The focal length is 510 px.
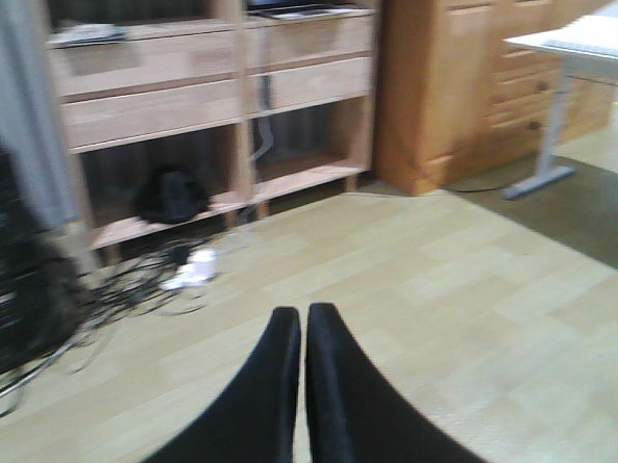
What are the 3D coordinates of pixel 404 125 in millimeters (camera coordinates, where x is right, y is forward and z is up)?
(408, 2181, 453)

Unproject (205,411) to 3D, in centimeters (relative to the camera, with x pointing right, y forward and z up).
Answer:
(-1.5, 7.7, -2.7)

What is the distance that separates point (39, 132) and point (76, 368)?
33.20 inches

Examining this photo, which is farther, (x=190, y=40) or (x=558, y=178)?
(x=558, y=178)

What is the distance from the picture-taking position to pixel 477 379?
1358mm

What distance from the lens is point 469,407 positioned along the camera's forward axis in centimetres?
115.2

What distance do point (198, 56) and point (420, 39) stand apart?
0.866 m

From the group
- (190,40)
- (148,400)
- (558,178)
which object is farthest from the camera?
(558,178)

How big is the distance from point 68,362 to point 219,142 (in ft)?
3.194

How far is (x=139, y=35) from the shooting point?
152.9 cm

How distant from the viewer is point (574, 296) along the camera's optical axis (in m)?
1.633

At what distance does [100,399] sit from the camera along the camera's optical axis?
4.412ft

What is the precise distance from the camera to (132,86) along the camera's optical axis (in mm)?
1590

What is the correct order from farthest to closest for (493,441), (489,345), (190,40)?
(190,40) > (489,345) > (493,441)

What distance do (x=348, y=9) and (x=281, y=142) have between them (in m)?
0.727

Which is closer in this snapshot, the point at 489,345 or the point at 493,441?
the point at 493,441

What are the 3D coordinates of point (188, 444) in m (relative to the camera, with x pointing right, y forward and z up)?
(-0.016, 0.068, -0.028)

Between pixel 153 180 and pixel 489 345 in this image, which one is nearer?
pixel 489 345

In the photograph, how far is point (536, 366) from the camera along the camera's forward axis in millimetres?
1385

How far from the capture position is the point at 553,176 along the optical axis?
233.3cm

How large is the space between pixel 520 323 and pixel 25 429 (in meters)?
1.350

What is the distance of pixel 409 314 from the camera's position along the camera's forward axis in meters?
1.584

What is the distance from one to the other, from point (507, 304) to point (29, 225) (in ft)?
4.541
